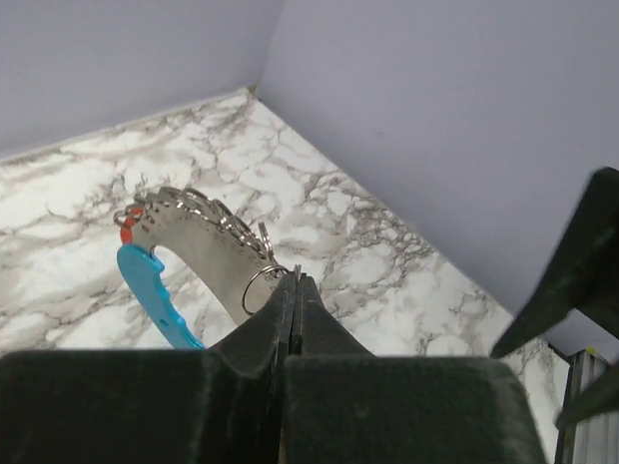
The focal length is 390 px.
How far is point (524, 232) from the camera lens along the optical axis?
1.955 ft

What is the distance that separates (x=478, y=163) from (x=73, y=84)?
553 mm

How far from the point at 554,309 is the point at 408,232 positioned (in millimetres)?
415

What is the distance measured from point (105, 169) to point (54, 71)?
11.7 cm

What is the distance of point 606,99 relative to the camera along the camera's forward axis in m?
0.47

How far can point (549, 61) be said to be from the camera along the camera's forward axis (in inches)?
19.10

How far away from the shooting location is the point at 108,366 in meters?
0.03

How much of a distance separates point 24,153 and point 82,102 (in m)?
0.09

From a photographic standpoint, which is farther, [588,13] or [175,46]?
[175,46]

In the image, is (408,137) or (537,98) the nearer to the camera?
(537,98)

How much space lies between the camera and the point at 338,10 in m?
0.61

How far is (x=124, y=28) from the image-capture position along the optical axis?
45.9cm

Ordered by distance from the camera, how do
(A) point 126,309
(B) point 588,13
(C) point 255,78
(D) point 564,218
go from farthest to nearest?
(C) point 255,78
(D) point 564,218
(B) point 588,13
(A) point 126,309

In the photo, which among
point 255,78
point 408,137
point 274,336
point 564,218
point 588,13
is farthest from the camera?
point 255,78

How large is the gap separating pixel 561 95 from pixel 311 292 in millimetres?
528

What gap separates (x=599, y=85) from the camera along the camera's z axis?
46.7cm

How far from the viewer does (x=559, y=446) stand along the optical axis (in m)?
0.49

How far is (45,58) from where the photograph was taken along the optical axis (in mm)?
414

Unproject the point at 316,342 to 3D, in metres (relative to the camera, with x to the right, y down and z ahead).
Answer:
(0.002, 0.024, 0.084)

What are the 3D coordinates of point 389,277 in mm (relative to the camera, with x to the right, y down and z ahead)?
(116, 66, 561)

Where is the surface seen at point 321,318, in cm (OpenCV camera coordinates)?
(0.3, 2.2, 10.0)

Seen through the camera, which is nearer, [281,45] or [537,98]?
[537,98]

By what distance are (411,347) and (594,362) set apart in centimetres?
35.8
